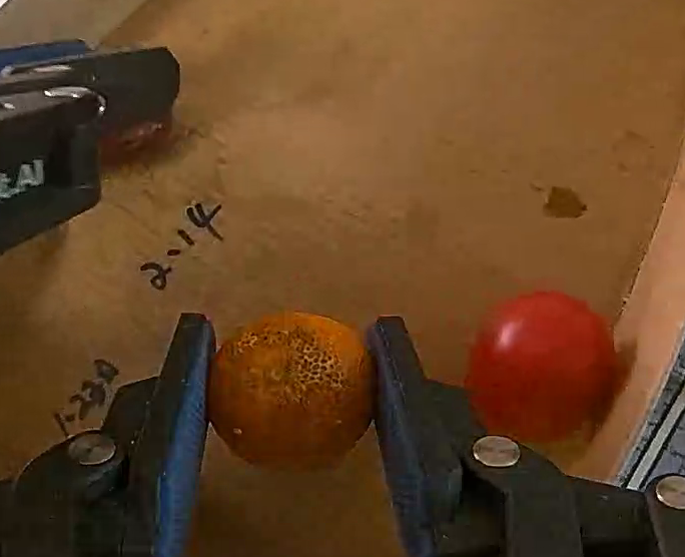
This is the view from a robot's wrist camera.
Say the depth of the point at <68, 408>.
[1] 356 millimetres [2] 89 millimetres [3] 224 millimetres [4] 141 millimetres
[4] 141 millimetres
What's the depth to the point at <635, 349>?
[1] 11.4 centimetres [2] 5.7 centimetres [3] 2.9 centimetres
[1] 11.4 centimetres
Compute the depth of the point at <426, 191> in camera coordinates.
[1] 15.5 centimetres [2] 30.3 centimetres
[1] 15.5 centimetres
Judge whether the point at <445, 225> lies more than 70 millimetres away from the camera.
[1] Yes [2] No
[1] Yes
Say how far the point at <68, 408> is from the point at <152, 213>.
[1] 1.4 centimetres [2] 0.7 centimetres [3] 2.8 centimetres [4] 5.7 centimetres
[4] 5.7 centimetres
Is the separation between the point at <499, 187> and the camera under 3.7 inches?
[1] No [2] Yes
[1] No
